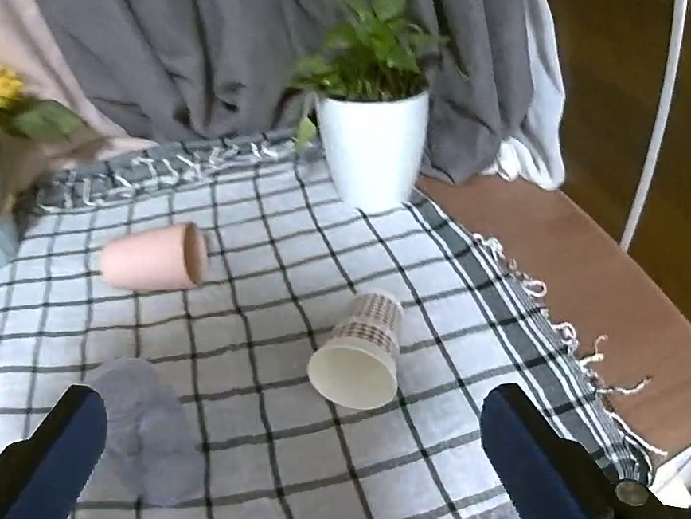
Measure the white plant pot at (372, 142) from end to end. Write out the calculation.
Real span ≈ 12.0 cm
Edge pixels: (326, 157), (422, 150)
Span in pixels = √((422 - 326)² + (157 - 150)²) = 96 px
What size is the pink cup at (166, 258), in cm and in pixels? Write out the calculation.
Real span ≈ 12.4 cm
Edge pixels: (100, 272), (206, 251)
Span in pixels = √((206 - 100)² + (272 - 251)²) = 108 px
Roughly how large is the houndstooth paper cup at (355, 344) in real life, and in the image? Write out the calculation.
Real span ≈ 9.9 cm
Edge pixels: (350, 407), (359, 294)
Span in pixels = √((359 - 350)² + (407 - 294)²) = 113 px
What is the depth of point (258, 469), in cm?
36.5
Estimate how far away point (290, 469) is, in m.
0.364
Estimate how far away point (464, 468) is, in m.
0.343
